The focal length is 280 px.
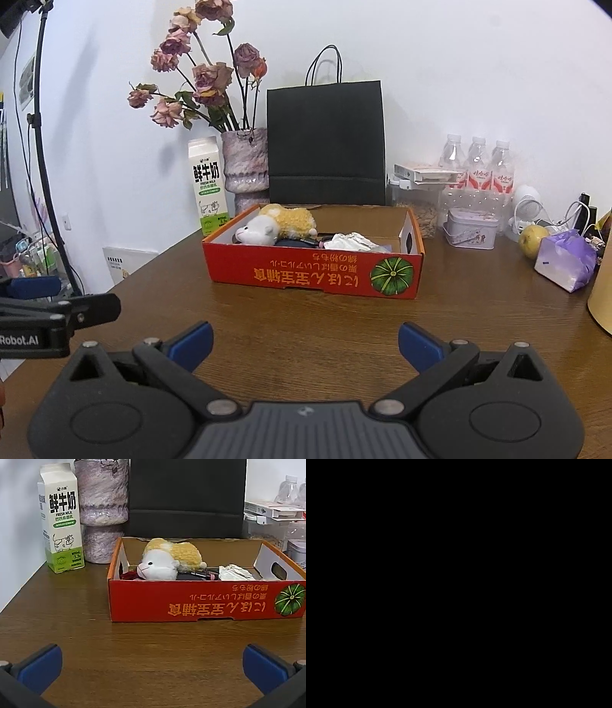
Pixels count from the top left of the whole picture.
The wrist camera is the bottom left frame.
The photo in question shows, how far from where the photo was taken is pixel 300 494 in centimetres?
67.3

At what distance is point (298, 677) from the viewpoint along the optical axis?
8.3 cm

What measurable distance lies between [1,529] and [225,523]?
612mm

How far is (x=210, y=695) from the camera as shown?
0.959ft

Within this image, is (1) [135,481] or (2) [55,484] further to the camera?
(1) [135,481]

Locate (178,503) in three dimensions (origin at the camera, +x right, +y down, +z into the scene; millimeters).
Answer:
(56, -173, 597)

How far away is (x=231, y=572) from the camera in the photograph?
508 mm

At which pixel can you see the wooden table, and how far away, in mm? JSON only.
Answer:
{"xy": [63, 627], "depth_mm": 412}

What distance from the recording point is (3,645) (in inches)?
14.18

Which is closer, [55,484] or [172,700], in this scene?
[172,700]

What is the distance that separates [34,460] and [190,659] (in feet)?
2.066

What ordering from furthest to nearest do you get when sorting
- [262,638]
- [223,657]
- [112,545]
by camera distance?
1. [112,545]
2. [262,638]
3. [223,657]

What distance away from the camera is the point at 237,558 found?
0.624 m

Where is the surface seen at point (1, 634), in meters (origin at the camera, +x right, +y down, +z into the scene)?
(-0.232, 0.079, 0.385)

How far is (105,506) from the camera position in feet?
1.916

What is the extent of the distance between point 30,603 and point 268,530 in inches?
21.01

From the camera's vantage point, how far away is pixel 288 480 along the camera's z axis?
0.640m

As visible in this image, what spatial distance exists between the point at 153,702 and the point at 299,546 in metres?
0.529
